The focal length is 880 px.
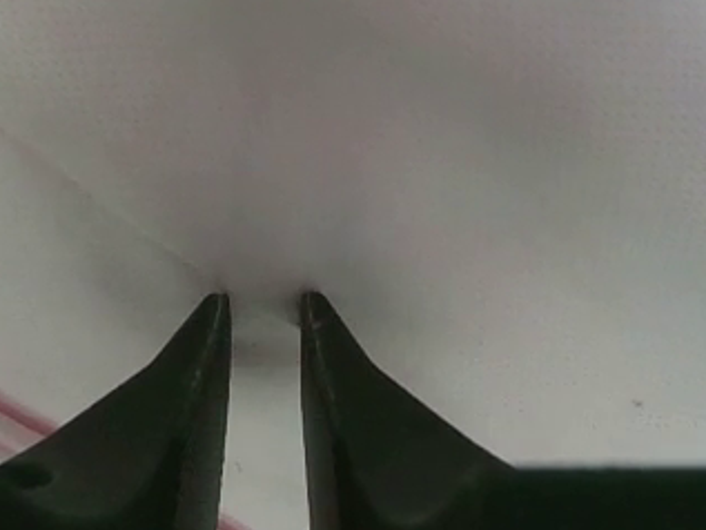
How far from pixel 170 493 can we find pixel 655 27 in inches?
3.68

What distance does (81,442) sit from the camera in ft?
0.274

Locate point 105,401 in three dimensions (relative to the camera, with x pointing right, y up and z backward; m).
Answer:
(-0.027, -0.015, -0.095)

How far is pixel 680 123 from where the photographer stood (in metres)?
0.133

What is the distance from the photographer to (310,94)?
12.7 cm

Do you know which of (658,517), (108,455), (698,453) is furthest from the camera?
(698,453)

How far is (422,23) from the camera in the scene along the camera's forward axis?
0.122 metres

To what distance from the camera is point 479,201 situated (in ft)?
0.457

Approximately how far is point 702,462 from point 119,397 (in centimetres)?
12.1

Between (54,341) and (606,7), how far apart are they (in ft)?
0.345

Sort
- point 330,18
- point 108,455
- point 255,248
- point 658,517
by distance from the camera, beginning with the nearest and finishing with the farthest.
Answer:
point 658,517 < point 108,455 < point 330,18 < point 255,248

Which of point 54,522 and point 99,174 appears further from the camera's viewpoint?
point 99,174

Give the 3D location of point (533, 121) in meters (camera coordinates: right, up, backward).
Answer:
(0.027, 0.021, -0.132)

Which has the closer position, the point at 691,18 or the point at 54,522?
the point at 54,522

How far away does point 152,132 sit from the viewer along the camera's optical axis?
12.9 cm

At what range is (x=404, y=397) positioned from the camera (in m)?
0.099

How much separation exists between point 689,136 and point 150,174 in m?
0.082

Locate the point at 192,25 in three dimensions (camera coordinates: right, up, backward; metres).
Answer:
(-0.023, 0.034, -0.120)

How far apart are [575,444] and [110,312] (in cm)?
8.9

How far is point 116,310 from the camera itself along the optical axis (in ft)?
0.489

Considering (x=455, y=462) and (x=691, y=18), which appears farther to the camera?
(x=691, y=18)

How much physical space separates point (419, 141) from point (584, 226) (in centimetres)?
3.1

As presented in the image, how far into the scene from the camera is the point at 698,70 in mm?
128
